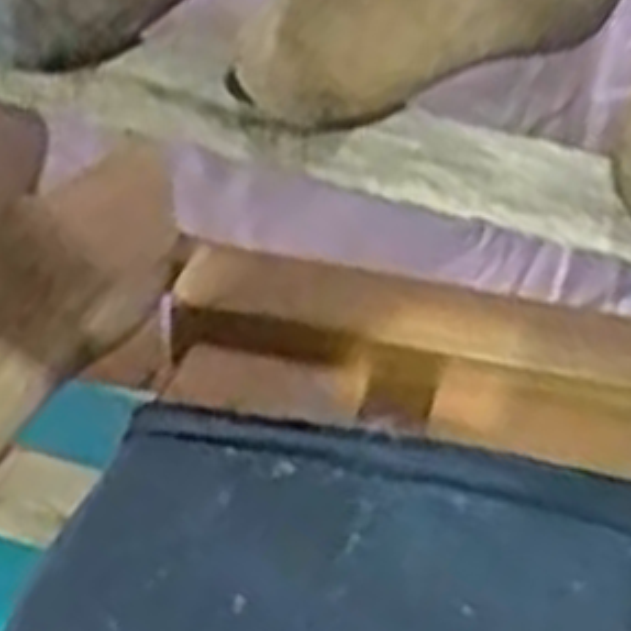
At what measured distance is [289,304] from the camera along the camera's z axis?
0.740 metres

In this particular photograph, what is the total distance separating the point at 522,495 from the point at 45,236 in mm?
228

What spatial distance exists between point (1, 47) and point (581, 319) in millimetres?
293

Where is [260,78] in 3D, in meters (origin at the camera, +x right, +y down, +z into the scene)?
(-0.016, -0.070, 0.514)

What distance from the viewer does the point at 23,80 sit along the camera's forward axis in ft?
1.760

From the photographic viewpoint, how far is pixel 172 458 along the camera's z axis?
2.163ft

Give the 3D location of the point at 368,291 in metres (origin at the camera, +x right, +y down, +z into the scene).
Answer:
(0.023, -0.010, 0.728)

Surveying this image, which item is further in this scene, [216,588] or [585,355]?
[585,355]

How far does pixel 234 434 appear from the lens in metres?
0.674

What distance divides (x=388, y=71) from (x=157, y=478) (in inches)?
7.67

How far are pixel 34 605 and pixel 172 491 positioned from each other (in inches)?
2.92

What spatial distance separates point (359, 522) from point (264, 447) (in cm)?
5.2

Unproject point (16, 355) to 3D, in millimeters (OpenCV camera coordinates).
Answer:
(-121, 17, 692)

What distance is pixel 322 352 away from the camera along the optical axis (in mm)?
731

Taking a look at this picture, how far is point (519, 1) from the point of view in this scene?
0.576m

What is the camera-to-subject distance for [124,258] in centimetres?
77.3

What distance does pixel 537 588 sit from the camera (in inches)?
24.68

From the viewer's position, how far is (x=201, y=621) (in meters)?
0.594

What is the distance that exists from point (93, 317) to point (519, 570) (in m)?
0.219
